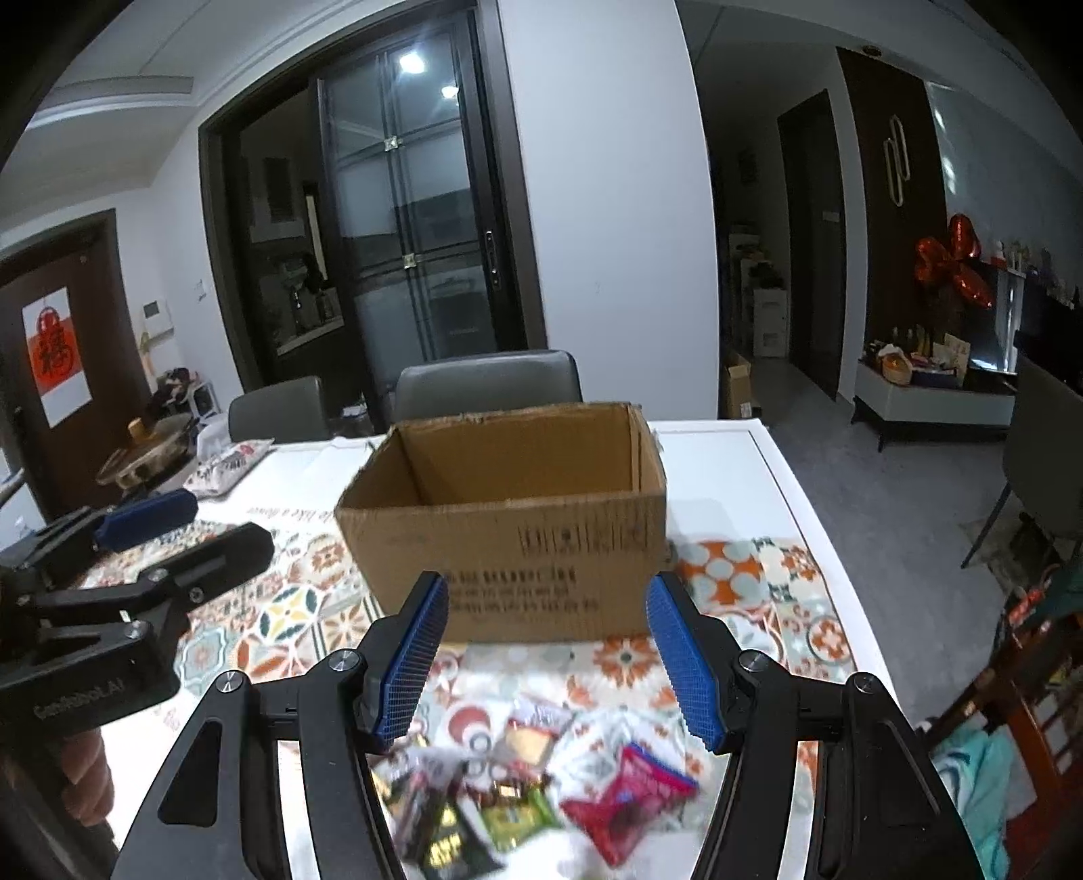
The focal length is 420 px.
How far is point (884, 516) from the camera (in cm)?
132.8
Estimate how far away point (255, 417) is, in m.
0.901
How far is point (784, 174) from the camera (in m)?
2.268
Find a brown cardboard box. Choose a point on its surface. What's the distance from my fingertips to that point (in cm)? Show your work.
Where the fingertips would meet: at (551, 581), depth ≈ 12.9 cm
Brown cardboard box: at (539, 512), depth ≈ 25.4 cm
Ahead = object depth − fingertip depth = 25.4 − 12.9 = 12.5 cm
Right of the fingertips ≈ -0.6 cm
Down from the fingertips ≈ -0.8 cm
Total distance = √(ahead² + right² + down²) = √(12.5² + (-0.6)² + (-0.8)²) = 12.5 cm
